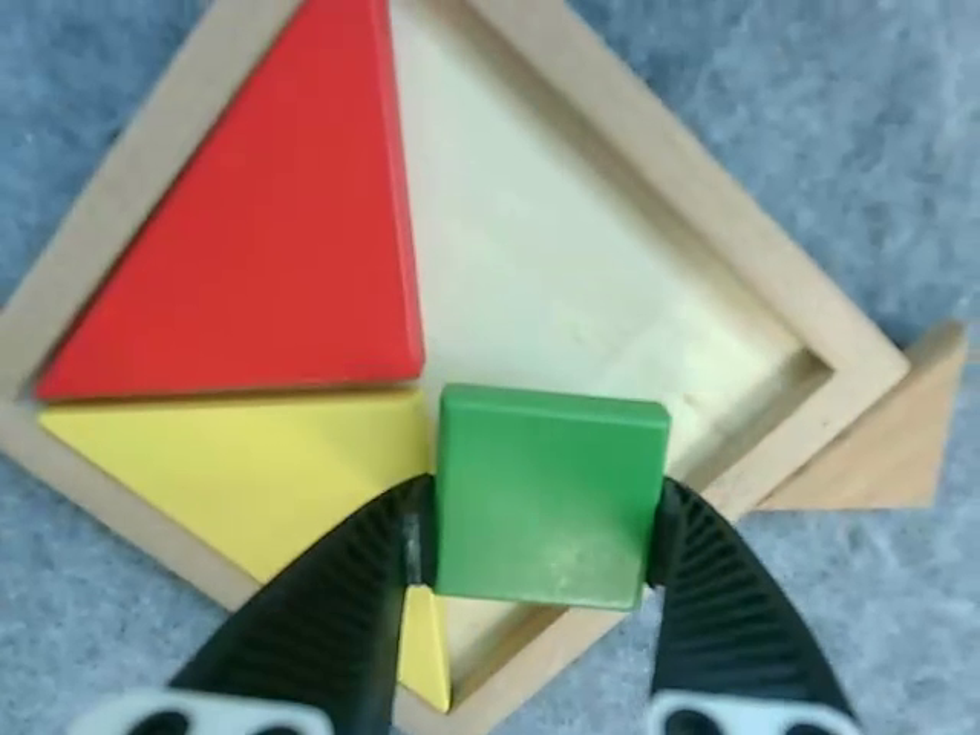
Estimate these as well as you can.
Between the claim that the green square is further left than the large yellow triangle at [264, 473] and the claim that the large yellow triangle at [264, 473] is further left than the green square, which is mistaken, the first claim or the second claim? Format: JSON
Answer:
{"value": "the first claim"}
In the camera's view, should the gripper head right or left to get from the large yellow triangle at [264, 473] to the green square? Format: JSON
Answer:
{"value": "right"}
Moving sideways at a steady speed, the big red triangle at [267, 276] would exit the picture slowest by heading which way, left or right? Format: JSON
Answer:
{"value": "right"}
